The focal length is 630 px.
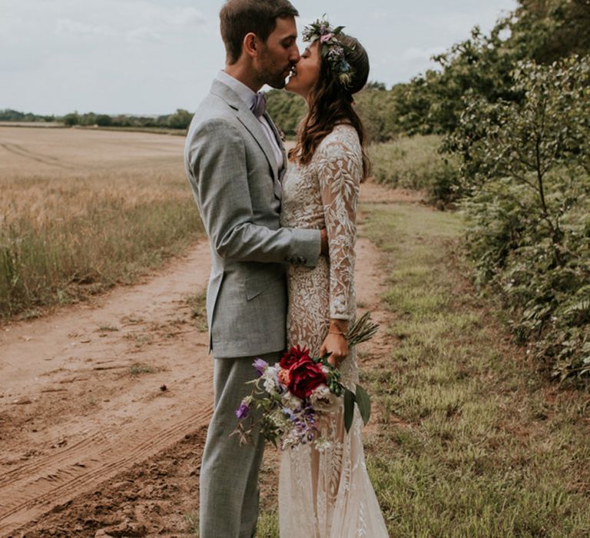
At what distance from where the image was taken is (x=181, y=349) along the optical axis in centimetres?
638

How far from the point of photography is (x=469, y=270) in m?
9.12

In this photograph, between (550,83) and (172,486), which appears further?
(550,83)

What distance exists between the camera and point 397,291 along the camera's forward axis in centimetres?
823

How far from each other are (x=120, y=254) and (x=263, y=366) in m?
7.98

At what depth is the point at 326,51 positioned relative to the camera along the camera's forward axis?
8.63 feet

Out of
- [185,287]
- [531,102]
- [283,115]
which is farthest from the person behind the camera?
[283,115]

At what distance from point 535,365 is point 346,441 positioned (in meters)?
3.19

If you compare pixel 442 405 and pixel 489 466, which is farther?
pixel 442 405

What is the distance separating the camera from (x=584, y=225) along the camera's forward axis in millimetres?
5918

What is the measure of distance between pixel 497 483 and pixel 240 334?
2.01m

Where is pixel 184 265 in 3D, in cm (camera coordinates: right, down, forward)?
(-181, -6, 1042)

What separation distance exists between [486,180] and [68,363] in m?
5.43

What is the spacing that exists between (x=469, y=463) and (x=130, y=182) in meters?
17.2

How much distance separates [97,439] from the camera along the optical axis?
4.40 metres

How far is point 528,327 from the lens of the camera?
5.77 metres

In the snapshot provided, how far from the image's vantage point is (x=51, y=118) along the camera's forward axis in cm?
5566

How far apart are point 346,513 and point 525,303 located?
4267 mm

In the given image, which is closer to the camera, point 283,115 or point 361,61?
point 361,61

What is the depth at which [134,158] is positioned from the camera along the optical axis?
33.8 m

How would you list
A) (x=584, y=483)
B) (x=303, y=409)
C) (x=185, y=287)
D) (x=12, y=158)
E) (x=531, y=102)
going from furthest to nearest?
(x=12, y=158), (x=185, y=287), (x=531, y=102), (x=584, y=483), (x=303, y=409)

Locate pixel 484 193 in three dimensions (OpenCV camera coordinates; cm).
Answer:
(250, -100, 838)

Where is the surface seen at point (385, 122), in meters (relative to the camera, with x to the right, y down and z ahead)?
(5.78, -9.38, 40.66)
